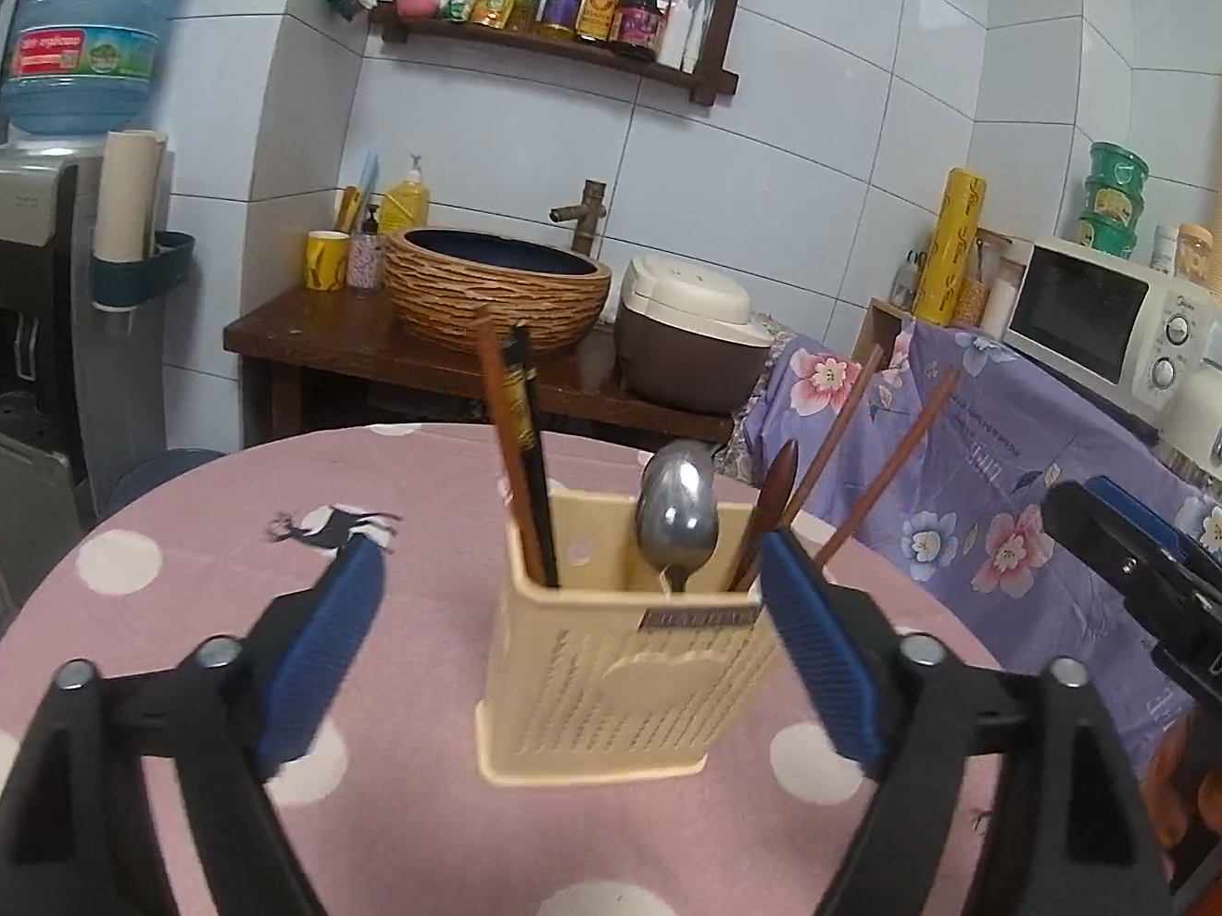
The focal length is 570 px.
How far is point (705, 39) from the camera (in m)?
1.027
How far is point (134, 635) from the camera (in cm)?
25.1
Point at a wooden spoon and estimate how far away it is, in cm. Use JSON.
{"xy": [770, 504], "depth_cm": 27.0}
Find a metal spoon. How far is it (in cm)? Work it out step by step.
Location: (677, 513)
Edges: (635, 516), (718, 516)
Size in pixels = 718 − 635 = 83 px
True size ≈ 3.8 cm
Distance = focal length × true size / size in pixels = 570 × 3.8 / 83 = 26.1 cm
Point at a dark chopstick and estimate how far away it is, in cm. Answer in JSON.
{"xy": [531, 448], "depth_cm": 22.1}
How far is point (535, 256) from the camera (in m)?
1.106
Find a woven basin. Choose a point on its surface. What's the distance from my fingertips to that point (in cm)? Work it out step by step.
Where the fingertips would meet: at (570, 531), depth ≈ 13.1 cm
Woven basin: at (497, 300), depth ≈ 80.0 cm
Ahead = object depth − fingertip depth = 80.0 − 13.1 = 66.9 cm
Right of the fingertips ≈ -10.6 cm
Down from the fingertips ≈ -15.3 cm
Distance = √(ahead² + right² + down²) = √(66.9² + (-10.6)² + (-15.3)²) = 69.4 cm
